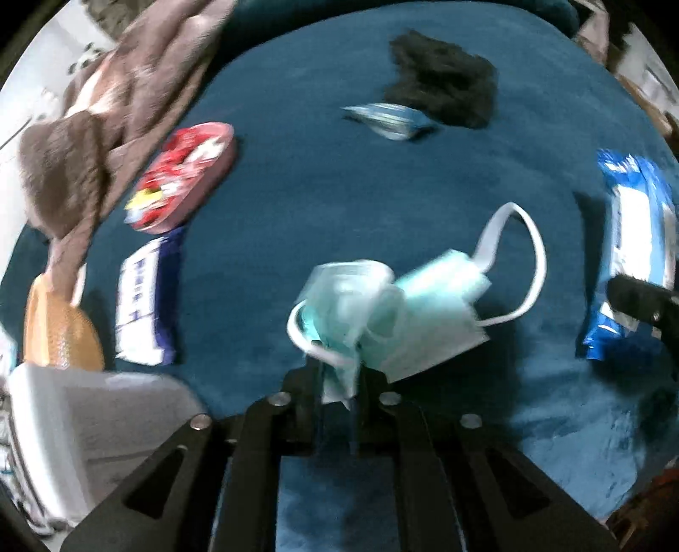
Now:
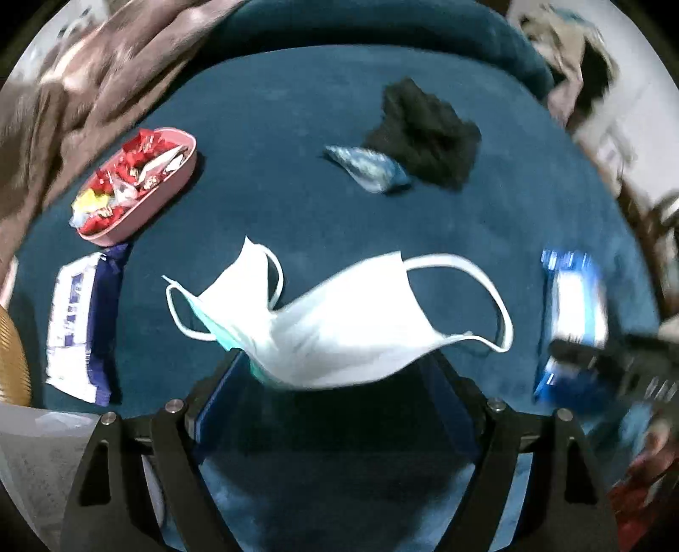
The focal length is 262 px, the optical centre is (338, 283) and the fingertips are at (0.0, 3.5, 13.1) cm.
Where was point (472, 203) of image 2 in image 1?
[500, 137]
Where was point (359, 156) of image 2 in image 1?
[378, 110]
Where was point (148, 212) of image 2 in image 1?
[199, 195]
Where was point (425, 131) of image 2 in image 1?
[438, 75]
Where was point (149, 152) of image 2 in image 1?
[189, 146]
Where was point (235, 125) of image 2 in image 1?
[265, 106]
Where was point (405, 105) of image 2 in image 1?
[413, 55]
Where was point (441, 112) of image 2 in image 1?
[449, 54]
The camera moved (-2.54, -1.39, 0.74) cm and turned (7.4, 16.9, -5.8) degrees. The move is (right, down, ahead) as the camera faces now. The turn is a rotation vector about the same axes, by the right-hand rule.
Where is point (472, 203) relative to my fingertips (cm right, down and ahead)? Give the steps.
Same point in image 1: (500, 137)
Lens distortion: too large to triangulate
Estimated depth ~ 18.9 cm
Right of the camera ~ 11.1 cm
Down from the camera ~ -6.6 cm
Offset = (right, down, depth) - fingertips = (11.1, -6.6, 18.9) - (0.0, 3.5, 13.1) = (11.1, -10.1, 5.8) cm
Would the fingertips close on that exact spot? no
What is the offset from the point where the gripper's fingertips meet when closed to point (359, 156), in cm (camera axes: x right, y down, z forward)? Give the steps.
Same point in image 1: (378, 110)
Lens distortion: too large to triangulate
Estimated depth ~ 18.3 cm
Right of the camera ~ 1.6 cm
Down from the camera ~ -9.7 cm
Offset = (right, down, depth) - fingertips = (1.6, -9.7, 18.3) - (0.0, 3.5, 13.1) = (1.6, -13.2, 5.2) cm
Would the fingertips close on that exact spot? no
